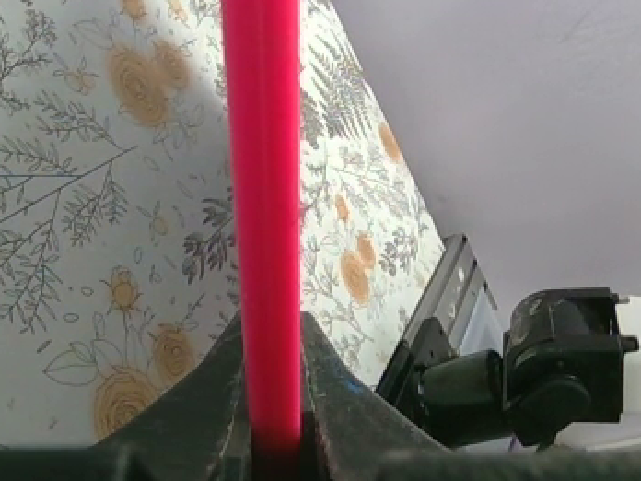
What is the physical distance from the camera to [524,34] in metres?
0.702

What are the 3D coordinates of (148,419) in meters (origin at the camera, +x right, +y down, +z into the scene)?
(-0.021, 0.022, 0.088)

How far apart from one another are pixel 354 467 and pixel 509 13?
0.694 metres

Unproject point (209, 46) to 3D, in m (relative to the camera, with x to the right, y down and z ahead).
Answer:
(-0.070, -0.121, 0.448)

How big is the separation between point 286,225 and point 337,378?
42mm

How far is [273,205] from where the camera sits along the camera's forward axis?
67 millimetres

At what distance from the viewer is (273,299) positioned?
7.3cm

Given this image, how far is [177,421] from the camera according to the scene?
87 mm

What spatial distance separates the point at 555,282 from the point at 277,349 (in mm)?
762

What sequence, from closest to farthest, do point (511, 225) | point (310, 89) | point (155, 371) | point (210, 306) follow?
point (155, 371) → point (210, 306) → point (310, 89) → point (511, 225)

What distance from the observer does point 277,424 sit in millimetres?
84

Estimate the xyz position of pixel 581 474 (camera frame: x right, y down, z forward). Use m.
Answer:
(0.012, 0.011, 0.034)

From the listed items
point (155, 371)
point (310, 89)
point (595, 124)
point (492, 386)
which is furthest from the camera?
point (595, 124)

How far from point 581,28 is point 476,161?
0.532 ft

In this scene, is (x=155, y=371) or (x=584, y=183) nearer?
(x=155, y=371)

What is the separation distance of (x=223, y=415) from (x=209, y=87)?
363 millimetres

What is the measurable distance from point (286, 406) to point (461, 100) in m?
0.695

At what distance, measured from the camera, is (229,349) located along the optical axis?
117mm

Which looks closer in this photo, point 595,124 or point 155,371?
point 155,371

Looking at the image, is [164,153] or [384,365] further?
[384,365]

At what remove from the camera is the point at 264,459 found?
0.087 metres

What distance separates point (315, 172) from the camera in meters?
0.526

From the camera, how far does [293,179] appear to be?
67 mm
